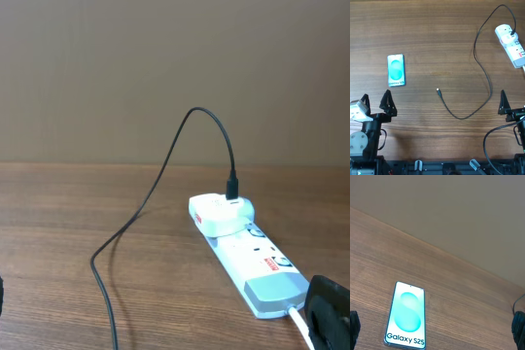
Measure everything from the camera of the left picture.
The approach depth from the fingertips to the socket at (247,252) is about 20.8 cm.
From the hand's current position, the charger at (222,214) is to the right.
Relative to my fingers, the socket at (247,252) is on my right.
